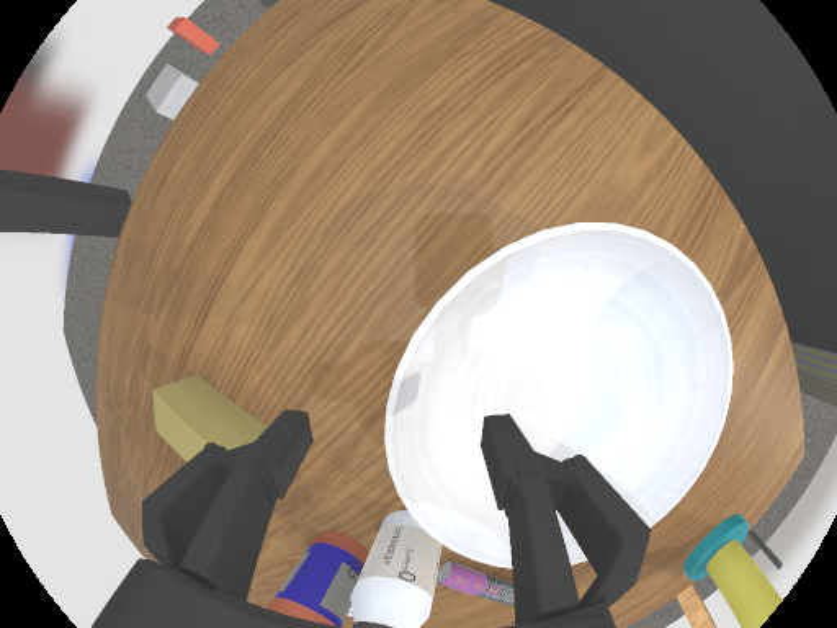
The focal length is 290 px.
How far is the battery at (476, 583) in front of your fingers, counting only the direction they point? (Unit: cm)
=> 1.1 centimeters.
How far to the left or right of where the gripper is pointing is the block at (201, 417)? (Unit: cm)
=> Left: 13.9 centimeters.
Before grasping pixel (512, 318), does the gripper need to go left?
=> No.
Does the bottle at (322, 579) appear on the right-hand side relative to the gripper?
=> No.
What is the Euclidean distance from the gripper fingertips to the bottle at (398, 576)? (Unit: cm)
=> 9.5 centimeters.
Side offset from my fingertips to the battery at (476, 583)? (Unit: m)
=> Right: 0.052 meters.
